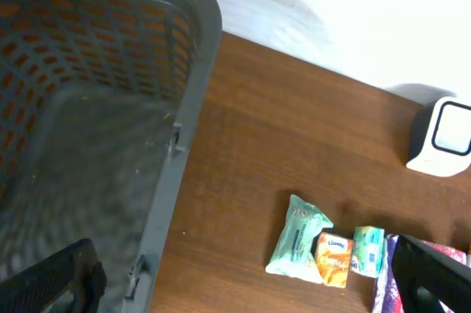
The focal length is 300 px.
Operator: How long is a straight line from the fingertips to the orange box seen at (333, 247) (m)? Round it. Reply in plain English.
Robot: Something like 0.42 m.
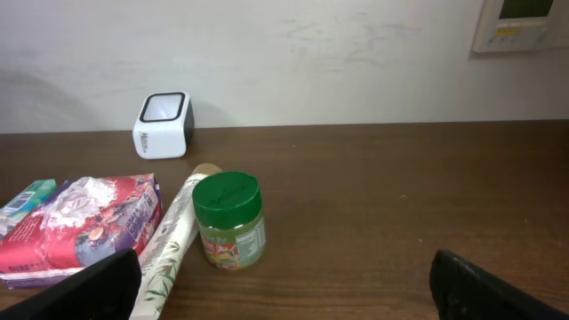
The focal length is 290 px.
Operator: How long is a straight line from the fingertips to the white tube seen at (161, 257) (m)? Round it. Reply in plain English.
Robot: Something like 0.22 m.
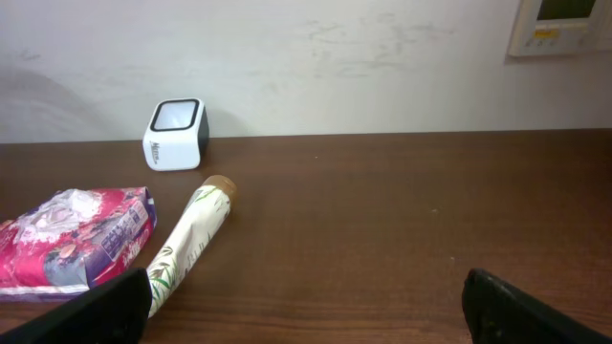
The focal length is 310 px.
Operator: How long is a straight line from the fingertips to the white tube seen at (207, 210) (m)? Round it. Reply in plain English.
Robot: Something like 0.27 m.
